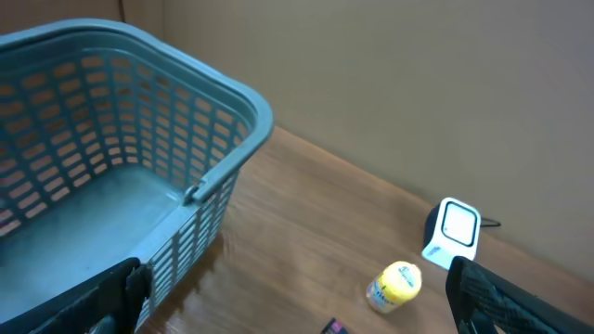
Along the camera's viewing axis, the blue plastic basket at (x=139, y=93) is 45 cm out.
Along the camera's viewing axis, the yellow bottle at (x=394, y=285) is 47 cm out.
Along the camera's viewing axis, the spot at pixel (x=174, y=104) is 44 cm out.
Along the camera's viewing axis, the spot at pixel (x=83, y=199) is 49 cm out.
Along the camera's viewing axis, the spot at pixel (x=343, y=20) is 59 cm out.
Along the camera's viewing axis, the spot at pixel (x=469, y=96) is 58 cm out.
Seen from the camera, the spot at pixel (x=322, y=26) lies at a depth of 61 cm.
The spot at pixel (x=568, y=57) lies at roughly 48 cm from the camera.
